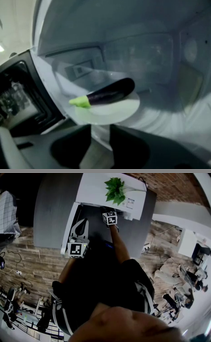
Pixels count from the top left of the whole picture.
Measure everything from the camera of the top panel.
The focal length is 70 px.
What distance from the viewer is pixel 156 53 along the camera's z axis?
0.187 metres

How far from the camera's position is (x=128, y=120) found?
0.389ft

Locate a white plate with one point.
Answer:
(121, 111)

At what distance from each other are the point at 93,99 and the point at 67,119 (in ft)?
0.483

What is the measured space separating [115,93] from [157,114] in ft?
0.321

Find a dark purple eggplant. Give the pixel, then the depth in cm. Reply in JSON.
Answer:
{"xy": [110, 94], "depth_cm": 14.2}

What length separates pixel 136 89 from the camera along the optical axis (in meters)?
0.208

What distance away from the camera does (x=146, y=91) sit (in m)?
0.193

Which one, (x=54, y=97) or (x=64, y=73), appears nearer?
(x=54, y=97)

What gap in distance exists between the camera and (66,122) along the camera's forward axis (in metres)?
0.187

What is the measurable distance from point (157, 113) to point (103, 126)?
0.115 metres

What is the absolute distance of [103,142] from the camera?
0.349 ft

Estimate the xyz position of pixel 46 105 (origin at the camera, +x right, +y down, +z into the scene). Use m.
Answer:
(-0.170, 0.058, 0.151)

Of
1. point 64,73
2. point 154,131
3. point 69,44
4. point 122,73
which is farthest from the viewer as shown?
point 122,73

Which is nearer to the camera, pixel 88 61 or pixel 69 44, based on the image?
pixel 69 44

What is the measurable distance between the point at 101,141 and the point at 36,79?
8.48 inches

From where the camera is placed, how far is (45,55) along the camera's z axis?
0.128 m

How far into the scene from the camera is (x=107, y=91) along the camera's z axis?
14.4 centimetres

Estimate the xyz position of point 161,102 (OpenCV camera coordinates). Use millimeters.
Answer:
(138, 39, 140)
